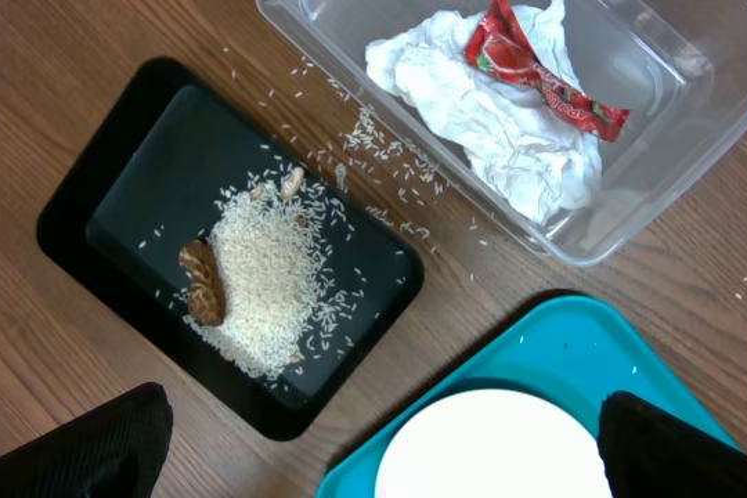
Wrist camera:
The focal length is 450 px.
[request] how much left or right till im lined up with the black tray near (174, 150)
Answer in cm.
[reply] 17.8 centimeters left
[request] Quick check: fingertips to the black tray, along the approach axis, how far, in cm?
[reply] 30.1 centimeters
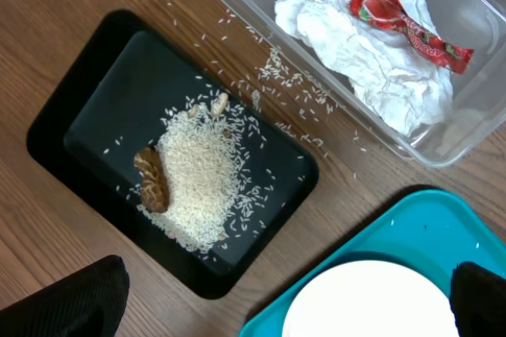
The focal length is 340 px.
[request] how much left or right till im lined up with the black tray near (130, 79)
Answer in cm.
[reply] 17.8 centimeters left
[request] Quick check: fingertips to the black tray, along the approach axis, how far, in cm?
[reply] 30.1 centimeters
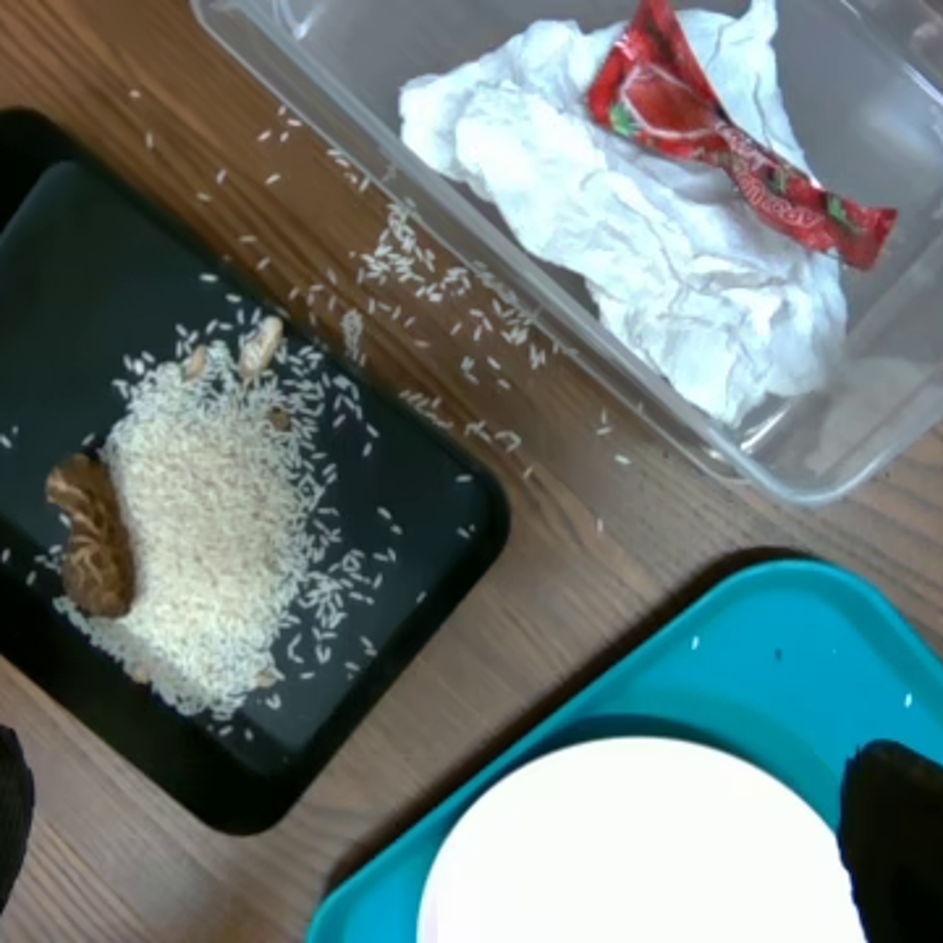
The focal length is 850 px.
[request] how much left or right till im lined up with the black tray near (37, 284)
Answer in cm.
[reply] 17.8 centimeters left
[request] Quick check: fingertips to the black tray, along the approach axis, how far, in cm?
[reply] 30.1 centimeters
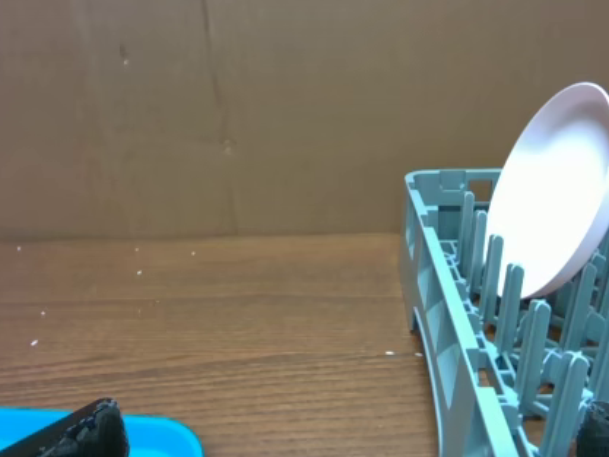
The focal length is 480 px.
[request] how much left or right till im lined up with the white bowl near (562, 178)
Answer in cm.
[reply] 18.5 centimeters right
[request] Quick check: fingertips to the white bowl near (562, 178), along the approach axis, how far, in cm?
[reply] 33.4 centimeters
